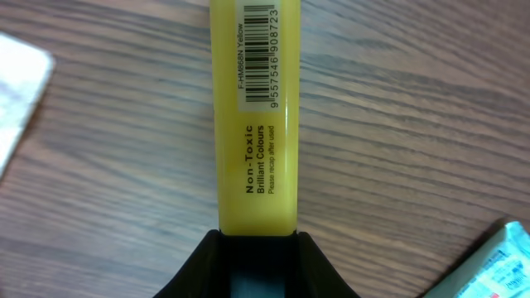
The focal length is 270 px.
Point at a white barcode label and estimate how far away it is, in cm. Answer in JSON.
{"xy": [257, 50], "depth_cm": 7.2}
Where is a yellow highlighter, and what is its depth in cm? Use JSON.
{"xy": [254, 260], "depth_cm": 8.3}
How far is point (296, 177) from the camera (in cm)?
8.1
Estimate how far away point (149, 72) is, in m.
0.149
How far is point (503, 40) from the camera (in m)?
0.158
